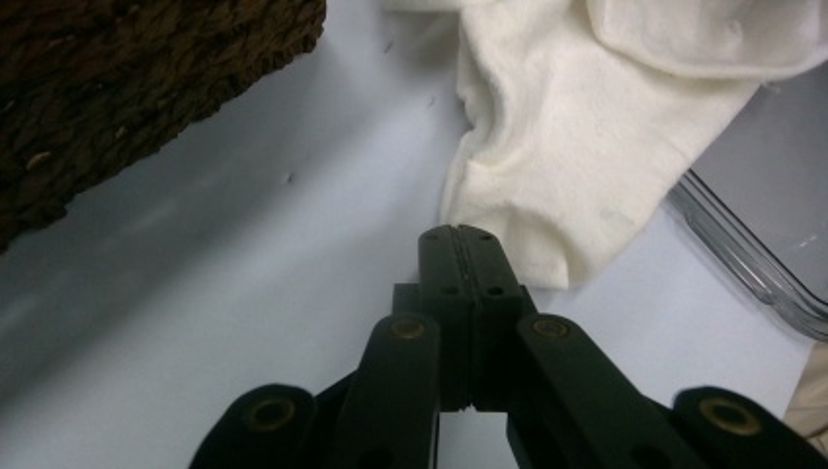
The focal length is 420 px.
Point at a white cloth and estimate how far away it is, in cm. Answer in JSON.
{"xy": [594, 126], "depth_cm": 11.5}
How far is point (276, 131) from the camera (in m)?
0.116
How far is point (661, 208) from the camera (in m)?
0.143
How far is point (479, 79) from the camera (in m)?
0.105
